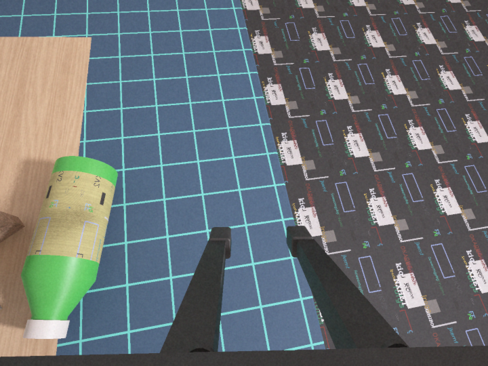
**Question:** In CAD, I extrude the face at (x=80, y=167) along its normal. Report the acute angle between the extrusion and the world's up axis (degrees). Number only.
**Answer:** 12

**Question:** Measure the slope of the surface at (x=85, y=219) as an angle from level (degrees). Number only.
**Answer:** 41

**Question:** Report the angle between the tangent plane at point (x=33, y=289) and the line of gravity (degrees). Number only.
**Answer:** 56

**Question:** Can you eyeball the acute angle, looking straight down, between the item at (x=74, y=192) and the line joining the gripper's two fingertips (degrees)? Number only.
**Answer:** 87

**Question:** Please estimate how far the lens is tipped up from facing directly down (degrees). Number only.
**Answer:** 24

